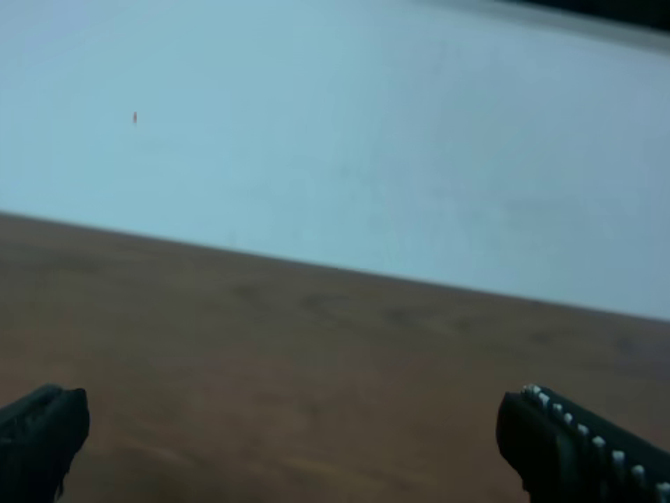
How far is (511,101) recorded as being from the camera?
58.1 cm

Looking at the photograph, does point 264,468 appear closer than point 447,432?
Yes

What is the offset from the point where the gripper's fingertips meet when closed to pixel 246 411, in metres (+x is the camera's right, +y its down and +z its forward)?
(-0.072, 0.111, 0.310)

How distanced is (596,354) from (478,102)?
0.364m

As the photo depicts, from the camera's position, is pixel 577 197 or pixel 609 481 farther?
pixel 577 197

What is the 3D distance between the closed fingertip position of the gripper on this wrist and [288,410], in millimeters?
345

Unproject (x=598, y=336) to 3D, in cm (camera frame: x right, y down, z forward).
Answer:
(36.8, 11.9, 66.7)

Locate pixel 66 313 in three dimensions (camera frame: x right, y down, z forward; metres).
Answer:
(-0.285, 0.066, 0.456)

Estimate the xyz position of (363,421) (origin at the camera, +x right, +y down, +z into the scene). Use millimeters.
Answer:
(26, 159, 429)

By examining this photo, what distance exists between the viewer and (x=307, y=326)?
53.6cm

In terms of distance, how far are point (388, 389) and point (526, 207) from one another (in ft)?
1.117

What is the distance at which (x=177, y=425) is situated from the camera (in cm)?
37.4

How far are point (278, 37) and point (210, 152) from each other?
16.5 cm

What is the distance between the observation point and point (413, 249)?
2.193 ft

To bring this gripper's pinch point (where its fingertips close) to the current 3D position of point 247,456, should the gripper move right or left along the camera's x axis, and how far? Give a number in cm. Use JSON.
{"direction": "left", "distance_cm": 6.3}

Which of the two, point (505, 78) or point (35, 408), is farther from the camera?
point (505, 78)

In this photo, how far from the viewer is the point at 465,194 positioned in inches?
24.99

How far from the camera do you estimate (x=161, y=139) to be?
56.7cm

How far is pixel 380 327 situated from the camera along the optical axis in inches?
22.28

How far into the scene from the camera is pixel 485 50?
550 millimetres

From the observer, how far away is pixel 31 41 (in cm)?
50.1

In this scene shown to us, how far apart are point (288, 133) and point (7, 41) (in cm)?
34.8

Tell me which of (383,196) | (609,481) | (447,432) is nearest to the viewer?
(609,481)

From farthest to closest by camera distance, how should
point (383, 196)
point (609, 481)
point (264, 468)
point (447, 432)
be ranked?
point (383, 196) > point (447, 432) > point (264, 468) > point (609, 481)

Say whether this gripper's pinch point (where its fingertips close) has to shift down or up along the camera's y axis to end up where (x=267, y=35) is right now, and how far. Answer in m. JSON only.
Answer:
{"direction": "up", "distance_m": 0.285}

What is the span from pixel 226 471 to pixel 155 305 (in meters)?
0.225

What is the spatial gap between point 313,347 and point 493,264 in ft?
1.075
